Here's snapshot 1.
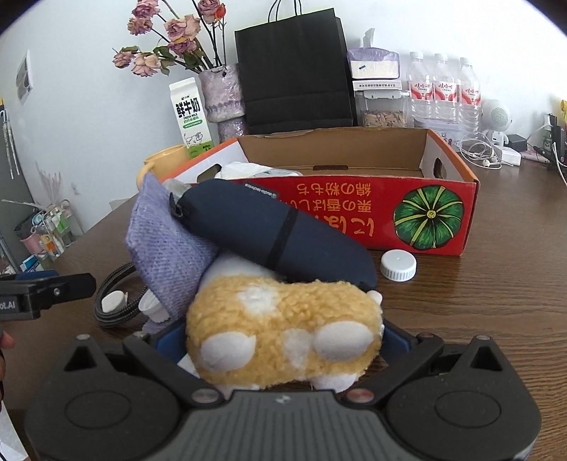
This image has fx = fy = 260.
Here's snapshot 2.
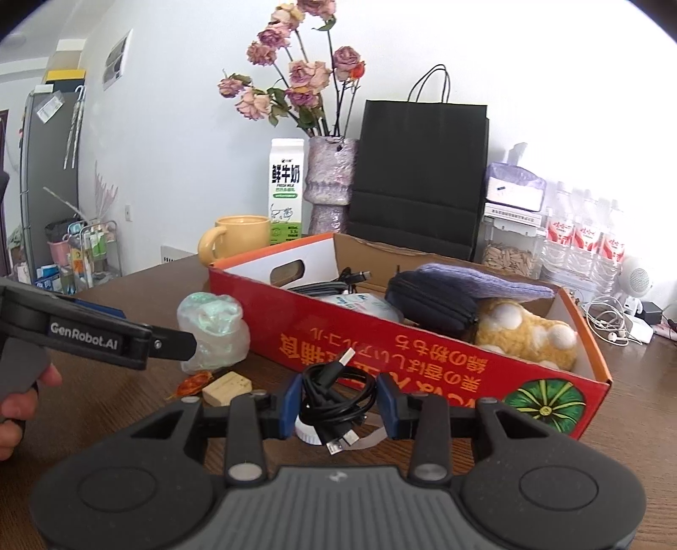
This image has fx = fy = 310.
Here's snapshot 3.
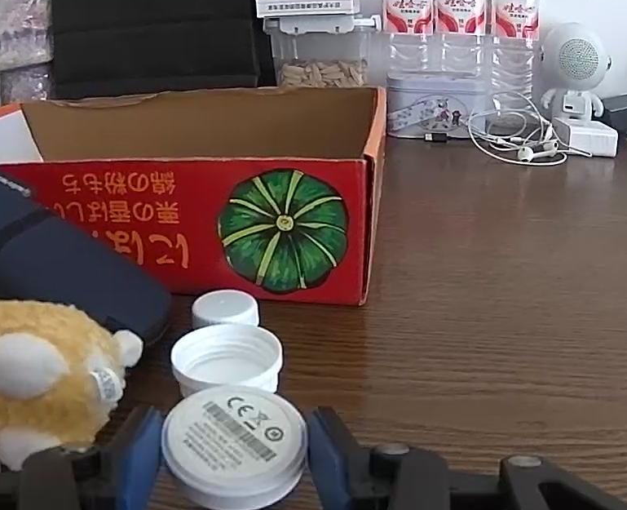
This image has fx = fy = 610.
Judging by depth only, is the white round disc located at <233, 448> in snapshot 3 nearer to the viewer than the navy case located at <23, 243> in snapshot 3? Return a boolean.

true

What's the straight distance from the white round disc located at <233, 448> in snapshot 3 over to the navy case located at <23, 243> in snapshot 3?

13.7 centimeters or so.

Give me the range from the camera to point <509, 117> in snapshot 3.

Roughly 64.2 centimeters from the viewpoint.

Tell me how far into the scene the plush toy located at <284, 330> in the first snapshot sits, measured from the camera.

Roughly 11.1 centimeters from the viewpoint.

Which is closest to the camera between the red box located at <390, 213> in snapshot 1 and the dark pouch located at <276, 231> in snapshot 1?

Going with the dark pouch.

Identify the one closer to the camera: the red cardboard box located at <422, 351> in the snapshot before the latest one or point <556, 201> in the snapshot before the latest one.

It looks like the red cardboard box located at <422, 351> in the snapshot before the latest one is nearer.

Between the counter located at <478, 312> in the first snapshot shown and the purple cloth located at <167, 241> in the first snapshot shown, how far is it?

Close to 20.6 centimeters.

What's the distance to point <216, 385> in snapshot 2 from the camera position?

Close to 20.9 centimeters.

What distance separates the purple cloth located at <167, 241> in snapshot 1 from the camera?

Maybe 12.5 centimeters.

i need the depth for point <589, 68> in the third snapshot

I'd say 62.6 centimeters.

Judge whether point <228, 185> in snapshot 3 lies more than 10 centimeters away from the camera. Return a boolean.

true

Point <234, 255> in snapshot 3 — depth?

Somewhere near 28.1 centimeters.

